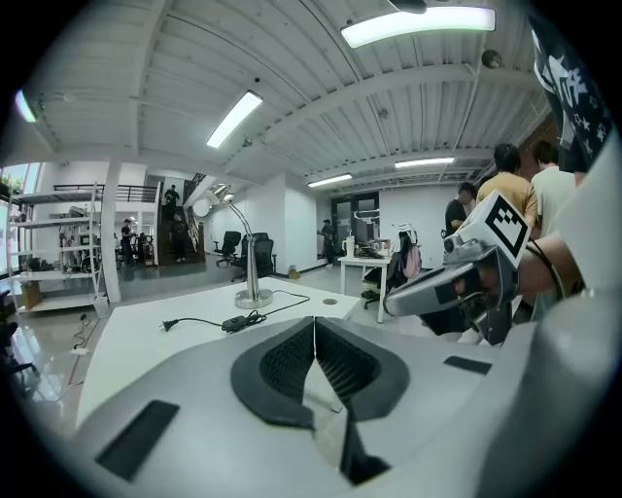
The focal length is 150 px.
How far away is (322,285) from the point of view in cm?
325.3

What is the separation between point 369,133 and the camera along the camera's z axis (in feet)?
7.27

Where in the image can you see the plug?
(166, 324)

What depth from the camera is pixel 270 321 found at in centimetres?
41.3

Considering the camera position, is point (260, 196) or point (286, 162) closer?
point (286, 162)

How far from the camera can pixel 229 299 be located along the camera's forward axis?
1.836 feet

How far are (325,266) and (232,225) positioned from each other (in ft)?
12.63

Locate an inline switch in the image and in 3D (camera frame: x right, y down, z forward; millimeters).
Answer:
[233,322], at (-207, 197, 330)

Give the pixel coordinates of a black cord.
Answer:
(282,307)

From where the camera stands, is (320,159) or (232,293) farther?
(320,159)

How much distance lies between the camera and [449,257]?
166 millimetres

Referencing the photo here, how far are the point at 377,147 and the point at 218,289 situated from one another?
3.58 meters

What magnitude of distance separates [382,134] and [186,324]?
3370 millimetres

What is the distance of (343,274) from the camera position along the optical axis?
188.1 centimetres

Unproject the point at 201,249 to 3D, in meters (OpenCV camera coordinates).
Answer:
(-3.894, 0.088, 4.406)

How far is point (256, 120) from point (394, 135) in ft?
8.10

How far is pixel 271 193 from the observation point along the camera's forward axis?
12.941ft

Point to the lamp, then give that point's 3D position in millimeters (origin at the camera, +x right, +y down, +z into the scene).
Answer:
(250,264), at (-238, 65, 528)

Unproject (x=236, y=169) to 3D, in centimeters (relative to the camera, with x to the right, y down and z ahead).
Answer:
(-202.1, -204.2, 335.7)

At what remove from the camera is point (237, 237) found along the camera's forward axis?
4560mm

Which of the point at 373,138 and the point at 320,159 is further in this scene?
the point at 320,159
